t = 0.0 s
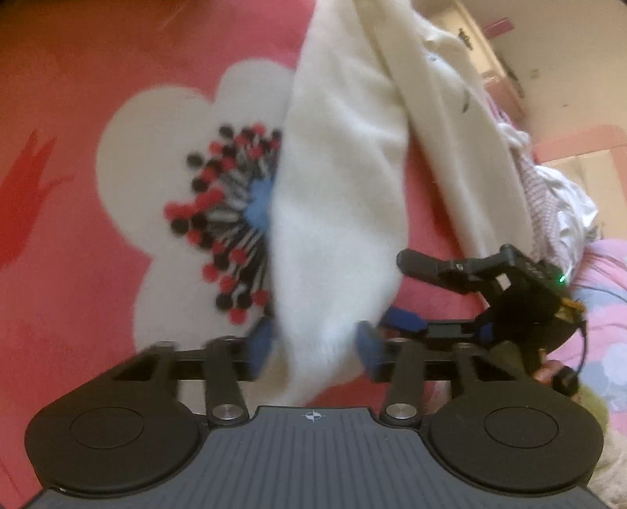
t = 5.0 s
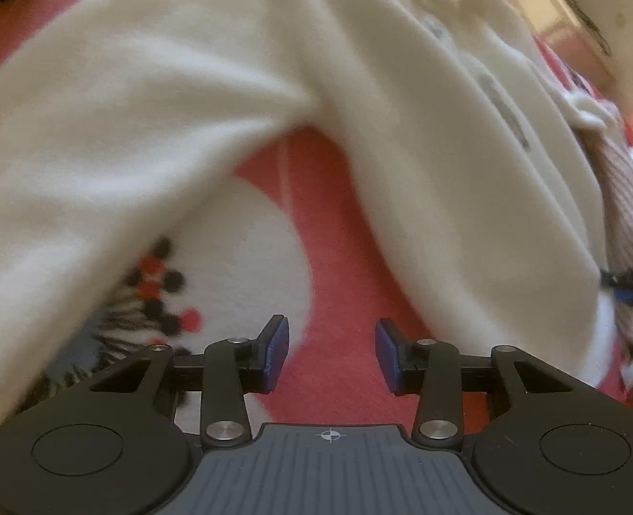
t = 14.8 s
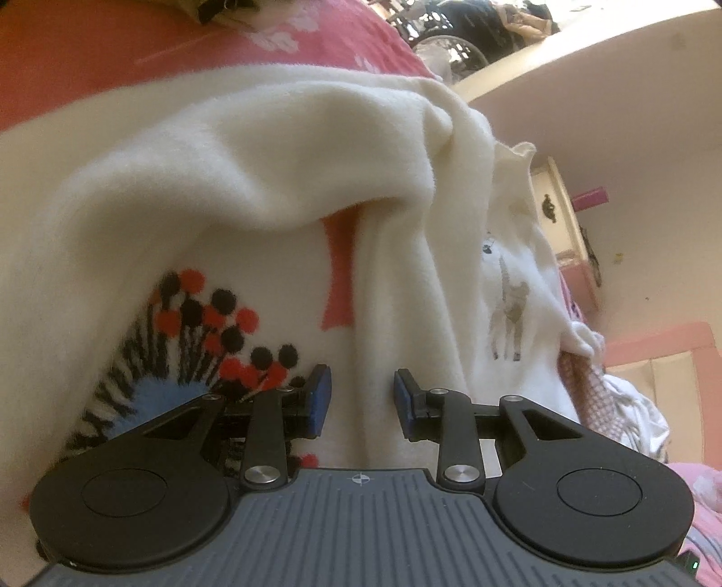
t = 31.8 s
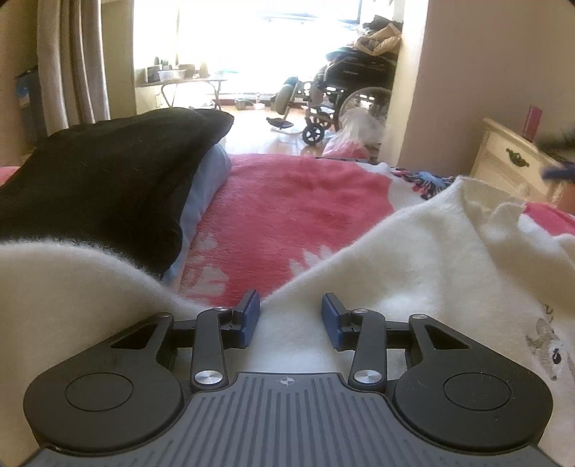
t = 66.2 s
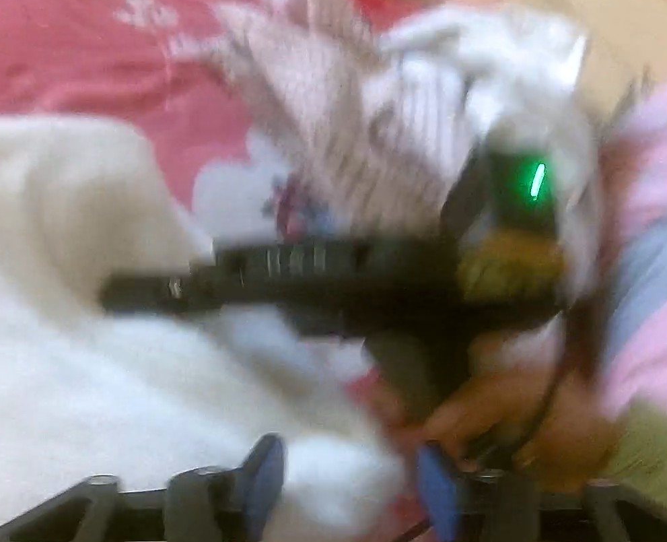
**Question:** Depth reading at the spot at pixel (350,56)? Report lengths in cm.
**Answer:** 35.4

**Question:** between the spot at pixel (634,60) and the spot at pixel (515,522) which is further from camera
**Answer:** spot at pixel (634,60)

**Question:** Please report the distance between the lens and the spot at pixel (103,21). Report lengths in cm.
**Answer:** 35.7

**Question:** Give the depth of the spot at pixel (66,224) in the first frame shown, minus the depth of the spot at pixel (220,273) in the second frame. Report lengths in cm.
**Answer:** -7.9

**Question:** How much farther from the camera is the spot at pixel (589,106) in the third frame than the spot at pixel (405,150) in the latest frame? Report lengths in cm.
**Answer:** 68.7

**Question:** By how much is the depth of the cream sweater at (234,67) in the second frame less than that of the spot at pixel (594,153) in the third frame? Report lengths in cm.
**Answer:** 98.1

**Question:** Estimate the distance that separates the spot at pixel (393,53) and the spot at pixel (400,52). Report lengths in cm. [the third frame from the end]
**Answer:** 2.6

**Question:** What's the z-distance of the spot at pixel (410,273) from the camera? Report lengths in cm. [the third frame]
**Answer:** 16.9

